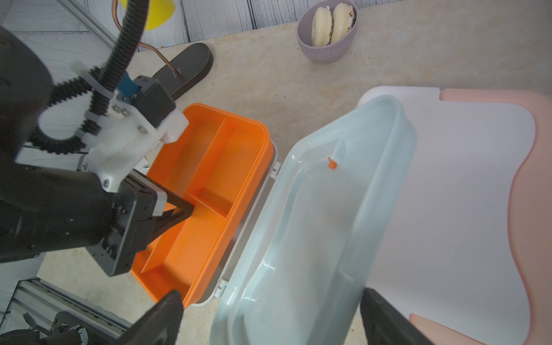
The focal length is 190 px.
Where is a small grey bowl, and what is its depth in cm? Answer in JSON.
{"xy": [326, 54], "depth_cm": 37.0}
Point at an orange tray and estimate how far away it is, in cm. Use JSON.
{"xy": [211, 167], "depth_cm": 26.4}
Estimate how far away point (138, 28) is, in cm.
11.5
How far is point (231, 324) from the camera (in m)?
0.20
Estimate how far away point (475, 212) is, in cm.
14.4
